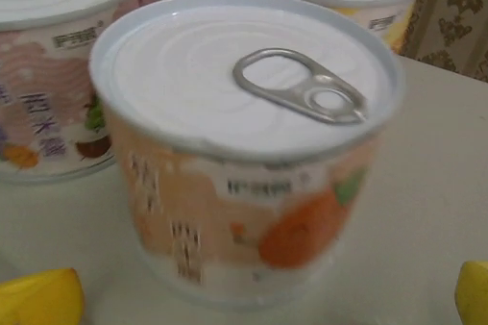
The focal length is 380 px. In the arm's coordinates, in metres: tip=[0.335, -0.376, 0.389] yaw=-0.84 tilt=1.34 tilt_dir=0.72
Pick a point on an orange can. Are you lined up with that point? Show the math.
Orange can: pixel (250, 146)
Going straight down, the gripper lands at: (268, 283)
Offset right in the picture ≈ -0.006 m
Offset up in the picture ≈ 0.002 m
Picture right, in the arm's axes = (cos(yaw), sin(yaw)) = (cos(-0.84), sin(-0.84)) = (0.667, -0.745)
Picture up, in the arm's axes = (-sin(yaw), cos(yaw)) = (0.745, 0.667)
Move = offset right × picture right + offset up × picture up = -0.006 × (0.667, -0.745) + 0.002 × (0.745, 0.667) = (-0.003, 0.006) m
Target = tip + move = (0.335, -0.376) + (-0.003, 0.006) = (0.332, -0.370) m
Length of the move = √((-0.003)² + 0.006²) = 0.007 m
Lined up (within 0.02 m)? 0.007 < 0.02, so yes
